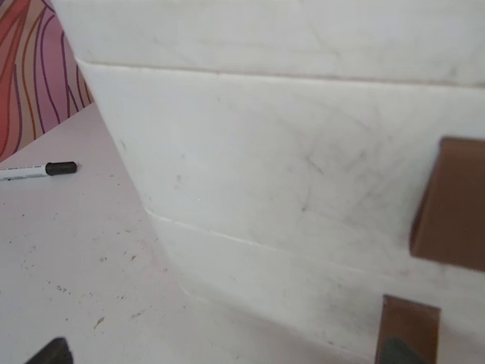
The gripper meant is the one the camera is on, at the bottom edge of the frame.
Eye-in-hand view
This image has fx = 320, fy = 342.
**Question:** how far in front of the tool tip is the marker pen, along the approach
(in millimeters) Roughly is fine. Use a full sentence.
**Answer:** The forward distance from the fingertips along the tool axis to the marker pen is 333 millimeters.

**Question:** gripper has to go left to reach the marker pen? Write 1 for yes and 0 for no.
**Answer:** 1

